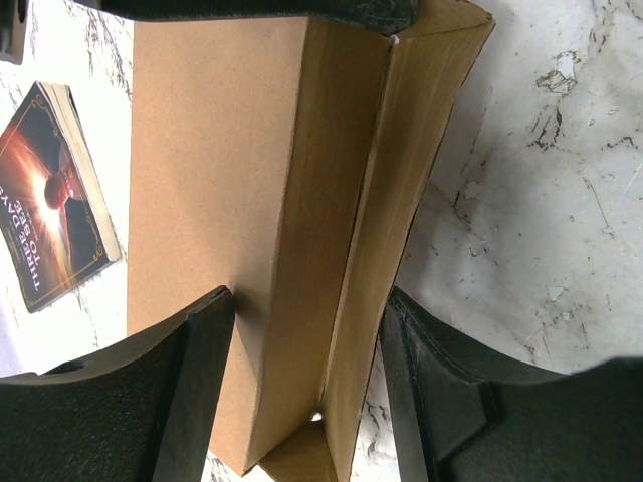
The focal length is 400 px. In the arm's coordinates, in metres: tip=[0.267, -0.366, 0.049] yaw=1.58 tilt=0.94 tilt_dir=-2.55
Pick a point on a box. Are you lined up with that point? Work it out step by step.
Box: pixel (286, 135)
Going straight down, the gripper lands at: (306, 295)
Error right in the picture ≈ 0.012 m, after correcting for the viewing angle (in raw pixels, the point is left of the landing spot)
Error up in the picture ≈ 0.056 m
Picture right, in the arm's axes = (cos(yaw), sin(yaw)) = (cos(1.58), sin(1.58)) = (-0.009, 1.000)
Picture up, in the arm's axes = (-sin(yaw), cos(yaw)) = (-1.000, -0.009)
Move = error right · picture right + error up · picture up = 0.012 · (-0.009, 1.000) + 0.056 · (-1.000, -0.009) = (-0.056, 0.011) m
New position = tip + move = (0.267, -0.366) + (-0.056, 0.011) = (0.211, -0.355) m
Distance to move = √((-0.056)² + 0.011²) = 0.057 m
Lined up (within 0.02 m)? 0.057 ≥ 0.02, so no
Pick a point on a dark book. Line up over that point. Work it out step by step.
Dark book: pixel (56, 228)
Going straight down, the gripper lands at: (306, 295)
Error right in the picture ≈ -0.291 m
Error up in the picture ≈ 0.010 m
Picture right, in the arm's axes = (cos(yaw), sin(yaw)) = (cos(1.58), sin(1.58)) = (-0.009, 1.000)
Picture up, in the arm's axes = (-sin(yaw), cos(yaw)) = (-1.000, -0.009)
Move = error right · picture right + error up · picture up = -0.291 · (-0.009, 1.000) + 0.010 · (-1.000, -0.009) = (-0.007, -0.291) m
New position = tip + move = (0.267, -0.366) + (-0.007, -0.291) = (0.260, -0.657) m
Distance to move = √((-0.007)² + (-0.291)²) = 0.291 m
Lined up before moving (within 0.02 m)? 0.291 ≥ 0.02, so no
